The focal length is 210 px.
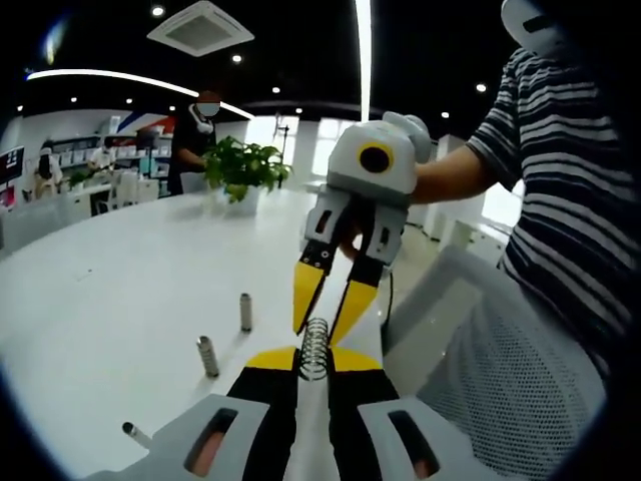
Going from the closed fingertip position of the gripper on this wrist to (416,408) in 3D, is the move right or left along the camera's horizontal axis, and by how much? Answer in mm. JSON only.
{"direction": "right", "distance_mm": 27}

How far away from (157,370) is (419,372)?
32.0cm

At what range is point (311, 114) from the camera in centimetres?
448.6

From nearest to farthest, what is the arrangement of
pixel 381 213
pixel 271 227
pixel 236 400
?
pixel 236 400, pixel 381 213, pixel 271 227

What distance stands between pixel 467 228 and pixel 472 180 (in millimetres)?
3136

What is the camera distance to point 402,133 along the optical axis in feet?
0.47

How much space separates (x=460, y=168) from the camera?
0.872 feet

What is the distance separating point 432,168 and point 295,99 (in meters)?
4.90

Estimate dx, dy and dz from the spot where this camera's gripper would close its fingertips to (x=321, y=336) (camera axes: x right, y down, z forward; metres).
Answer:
(-0.002, -0.004, 0.010)

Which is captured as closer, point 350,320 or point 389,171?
point 350,320

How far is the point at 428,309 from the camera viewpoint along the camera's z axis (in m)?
0.27

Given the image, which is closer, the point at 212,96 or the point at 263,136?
the point at 212,96

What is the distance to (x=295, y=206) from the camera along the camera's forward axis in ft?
3.92

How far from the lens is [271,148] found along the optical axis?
0.80 metres

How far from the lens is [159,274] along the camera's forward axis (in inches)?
13.11

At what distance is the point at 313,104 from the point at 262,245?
4628 mm

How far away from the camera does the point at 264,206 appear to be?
1063mm

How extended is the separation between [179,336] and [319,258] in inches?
8.65

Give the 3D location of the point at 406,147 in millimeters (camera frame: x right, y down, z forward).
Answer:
(67, -78, 140)

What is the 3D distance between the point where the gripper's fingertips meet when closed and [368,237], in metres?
0.09

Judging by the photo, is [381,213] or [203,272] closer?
[381,213]

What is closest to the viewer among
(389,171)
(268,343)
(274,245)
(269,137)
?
(389,171)

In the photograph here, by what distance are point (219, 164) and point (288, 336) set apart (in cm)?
75.3

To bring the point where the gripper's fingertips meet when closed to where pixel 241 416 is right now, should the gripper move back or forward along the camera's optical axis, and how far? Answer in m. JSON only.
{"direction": "back", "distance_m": 0.071}

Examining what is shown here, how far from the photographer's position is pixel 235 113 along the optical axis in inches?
175.18

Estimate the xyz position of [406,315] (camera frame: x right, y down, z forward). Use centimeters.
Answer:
(13.4, 10.1, 29.4)

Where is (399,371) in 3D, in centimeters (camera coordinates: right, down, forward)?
(11.6, 17.6, 25.2)
